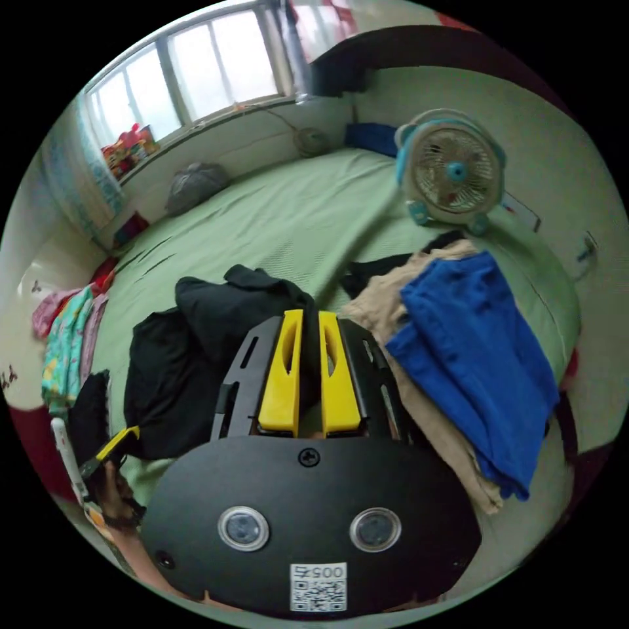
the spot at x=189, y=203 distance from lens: 80.4 centimetres
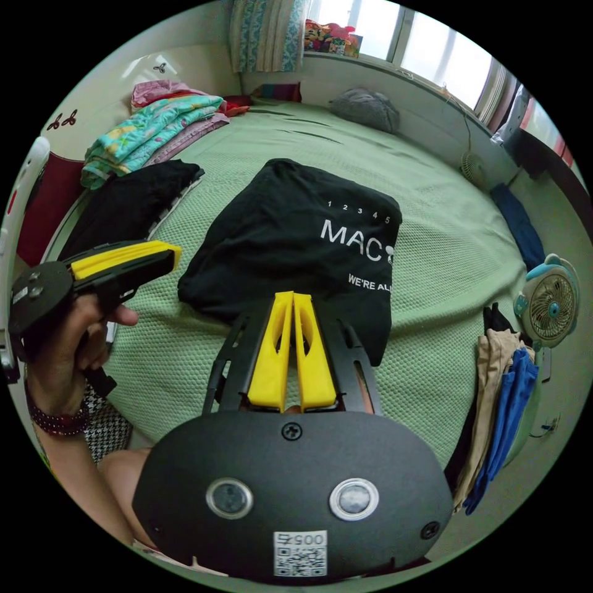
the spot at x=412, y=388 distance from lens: 20.0 centimetres
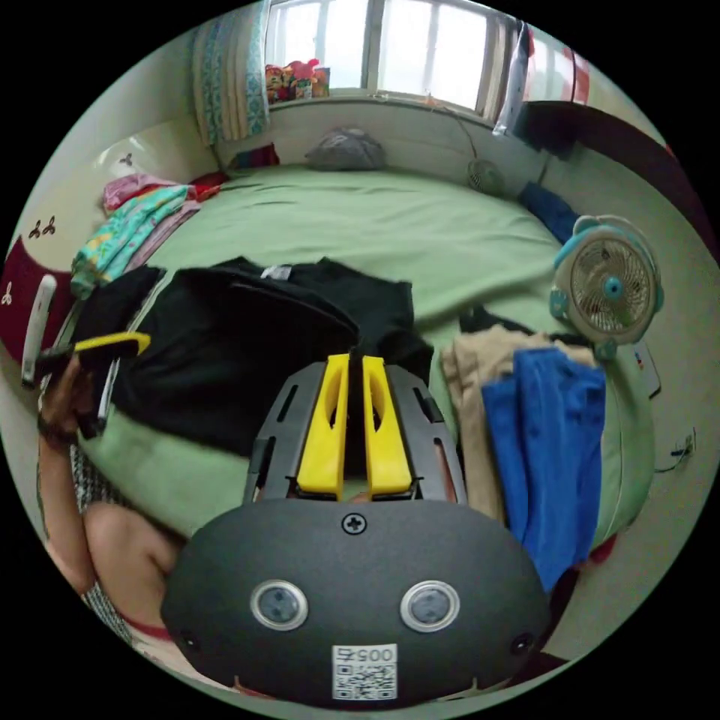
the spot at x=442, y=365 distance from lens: 27.8 centimetres
